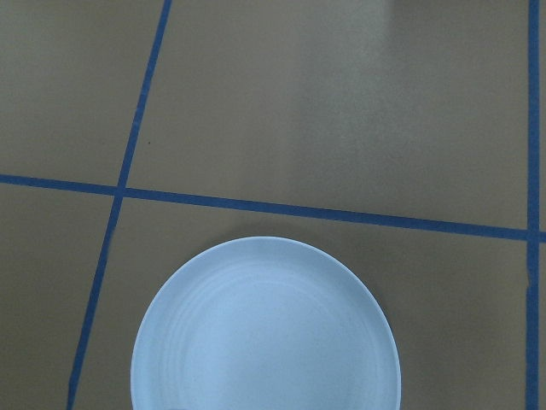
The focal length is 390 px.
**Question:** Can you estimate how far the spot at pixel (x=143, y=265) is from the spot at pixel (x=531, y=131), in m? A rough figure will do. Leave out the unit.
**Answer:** 0.40

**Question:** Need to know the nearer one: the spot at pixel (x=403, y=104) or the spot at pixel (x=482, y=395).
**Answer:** spot at pixel (x=482, y=395)

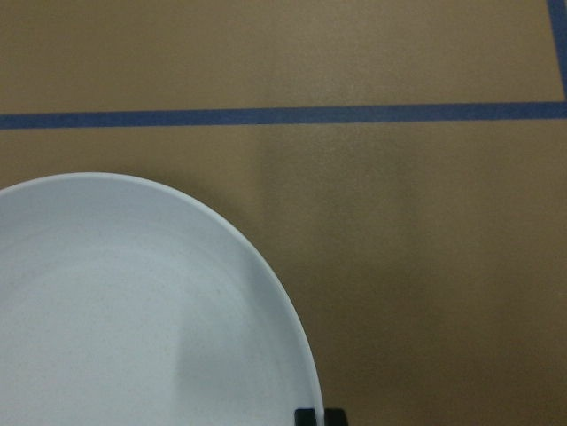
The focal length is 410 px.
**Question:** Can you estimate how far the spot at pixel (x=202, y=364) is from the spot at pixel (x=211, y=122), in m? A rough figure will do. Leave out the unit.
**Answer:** 0.13

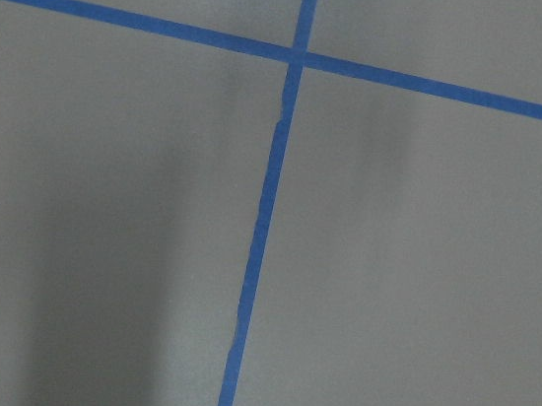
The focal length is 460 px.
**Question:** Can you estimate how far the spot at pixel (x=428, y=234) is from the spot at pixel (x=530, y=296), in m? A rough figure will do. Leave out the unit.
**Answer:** 0.09

